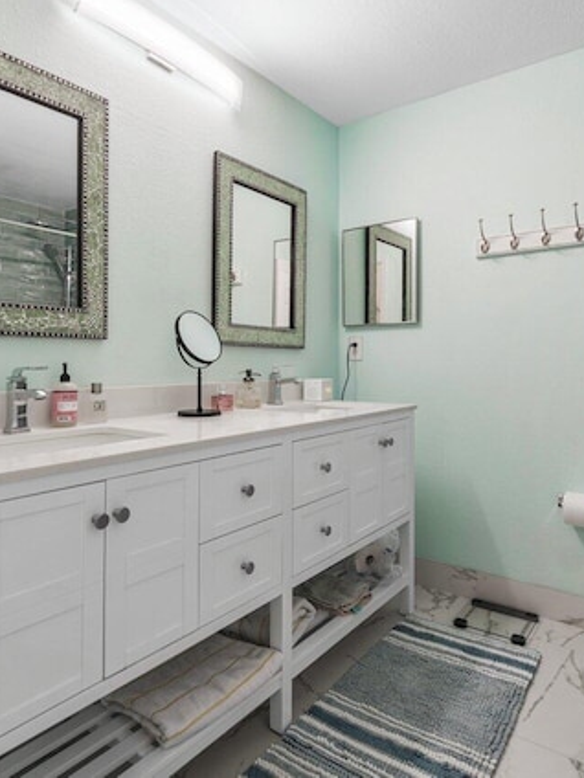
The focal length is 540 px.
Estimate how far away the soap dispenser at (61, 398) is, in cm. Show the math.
Opposite edges: (63, 363), (63, 427)
Real size ≈ 17.9 cm
Apparent size = 427 − 363 = 64 px
Depth = focal length × real size ÷ apparent size = 540 × 17.9 ÷ 64 = 151.0 cm
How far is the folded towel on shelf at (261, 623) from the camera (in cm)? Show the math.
Opposite edges: (229, 635), (316, 608)
Real size ≈ 28.3 cm
Apparent size = √((316 − 229)² + (635 − 608)²) = 91 px
Depth = focal length × real size ÷ apparent size = 540 × 28.3 ÷ 91 = 167.9 cm
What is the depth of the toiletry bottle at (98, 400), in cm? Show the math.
Opposite edges: (96, 381), (96, 422)
Real size ≈ 12.1 cm
Apparent size = 422 − 381 = 41 px
Depth = focal length × real size ÷ apparent size = 540 × 12.1 ÷ 41 = 159.4 cm
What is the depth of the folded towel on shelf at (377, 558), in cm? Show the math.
Opposite edges: (383, 536), (383, 580)
Real size ≈ 19.2 cm
Apparent size = 580 − 536 = 44 px
Depth = focal length × real size ÷ apparent size = 540 × 19.2 ÷ 44 = 235.6 cm
